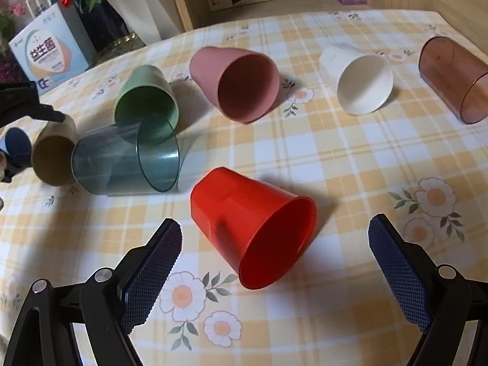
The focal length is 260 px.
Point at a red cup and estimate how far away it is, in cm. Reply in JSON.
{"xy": [259, 226], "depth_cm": 12.3}
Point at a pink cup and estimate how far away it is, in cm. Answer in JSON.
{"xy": [241, 81], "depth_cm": 28.2}
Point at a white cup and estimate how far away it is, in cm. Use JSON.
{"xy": [360, 80], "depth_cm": 25.1}
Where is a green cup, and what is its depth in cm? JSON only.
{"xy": [146, 93], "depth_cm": 26.3}
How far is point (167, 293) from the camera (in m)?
0.16
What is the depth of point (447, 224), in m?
0.16
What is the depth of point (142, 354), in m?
0.13
